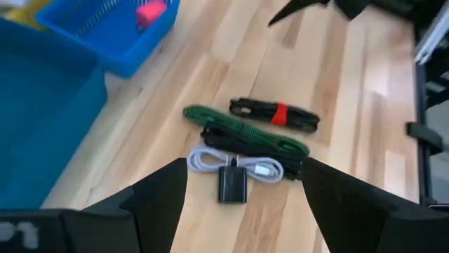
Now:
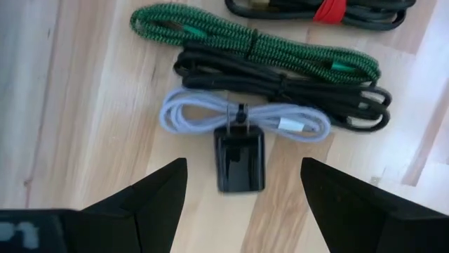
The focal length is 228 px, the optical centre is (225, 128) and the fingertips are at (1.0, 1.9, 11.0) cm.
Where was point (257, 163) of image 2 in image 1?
[242, 186]
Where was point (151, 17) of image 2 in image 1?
[193, 110]
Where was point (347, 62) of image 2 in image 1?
[291, 143]
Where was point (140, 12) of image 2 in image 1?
[188, 107]
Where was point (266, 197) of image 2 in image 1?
[247, 226]
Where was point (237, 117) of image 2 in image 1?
[231, 162]
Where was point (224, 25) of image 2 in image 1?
[228, 117]
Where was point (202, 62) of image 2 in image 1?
[215, 132]
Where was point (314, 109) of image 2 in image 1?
[274, 159]
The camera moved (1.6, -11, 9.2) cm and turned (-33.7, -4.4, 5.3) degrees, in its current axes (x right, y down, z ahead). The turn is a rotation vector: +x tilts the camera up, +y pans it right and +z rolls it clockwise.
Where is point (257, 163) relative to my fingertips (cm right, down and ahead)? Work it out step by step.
Match in image 1: (242, 186)
Lens distortion: small
Without the rotation = (242, 186) rotated by (33.7, 4.4, -5.3) degrees = (260, 45)
Parallax in y = 45 - 163 = -118 px
Pixels from centre = 45 - 128 = -83 px
Depth = (focal length · move down - pixels from centre · move ahead) / parallax = (228 · (-11) - (-83) · 9.2) / (-118) = (-2508 - (-763.6)) / (-118) = -1744.4 / (-118) = 14.8 cm
Right of the camera = (x - centre x) · depth / focal length = (257 - 225) · 14.8 / 228 = 2.1 cm
Down from the camera = (y - centre y) · depth / focal length = (163 - 128) · 14.8 / 228 = 2.3 cm
From the fingertips = (right, down, depth) - fingertips = (2.1, 2.3, 14.8) - (1.0, 1.9, 11.0) = (1.1, 0.4, 3.8) cm
If I closed now, would that point be between the fingertips? no
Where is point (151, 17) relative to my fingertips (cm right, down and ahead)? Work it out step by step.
Match in image 1: (193, 110)
Lens distortion: small
Without the rotation = (193, 110) rotated by (33.7, 4.4, -5.3) degrees = (196, -47)
Parallax in y = -47 - 17 = -64 px
Pixels from centre = -47 - 128 = -175 px
Depth = (focal length · move down - pixels from centre · move ahead) / parallax = (228 · (-11) - (-175) · 9.2) / (-64) = (-2508 - (-1610)) / (-64) = -898 / (-64) = 14.0 cm
Right of the camera ≈ -4.7 cm
Down from the camera ≈ -7.0 cm
From the fingertips = (right, down, depth) - fingertips = (-4.7, -7.0, 14.0) - (1.0, 1.9, 11.0) = (-5.7, -8.9, 3.0) cm
If I closed now, would that point be between the fingertips? no
